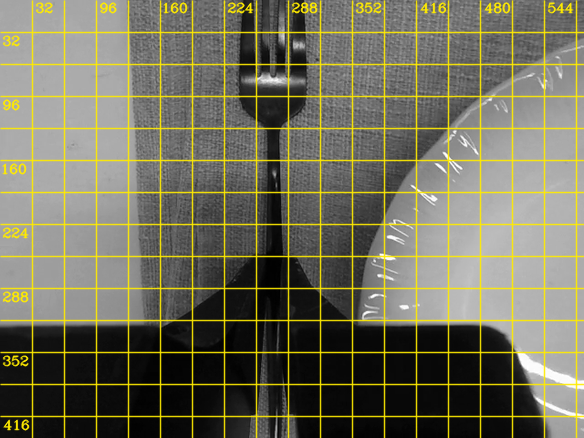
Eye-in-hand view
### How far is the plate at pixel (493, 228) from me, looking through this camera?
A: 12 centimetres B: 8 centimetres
A

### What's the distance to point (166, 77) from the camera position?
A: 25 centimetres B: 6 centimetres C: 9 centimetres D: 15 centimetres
D

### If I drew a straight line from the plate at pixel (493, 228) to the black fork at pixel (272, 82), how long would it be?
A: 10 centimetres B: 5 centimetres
A

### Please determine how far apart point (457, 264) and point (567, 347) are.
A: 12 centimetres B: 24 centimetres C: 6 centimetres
C

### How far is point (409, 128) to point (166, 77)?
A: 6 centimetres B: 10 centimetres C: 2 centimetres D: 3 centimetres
B

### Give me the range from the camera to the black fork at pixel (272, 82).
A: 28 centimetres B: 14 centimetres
B

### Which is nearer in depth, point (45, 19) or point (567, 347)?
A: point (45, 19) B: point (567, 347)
B

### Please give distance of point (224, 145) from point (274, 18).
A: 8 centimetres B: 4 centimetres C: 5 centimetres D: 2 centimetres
C

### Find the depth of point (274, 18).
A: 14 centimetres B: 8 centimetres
A

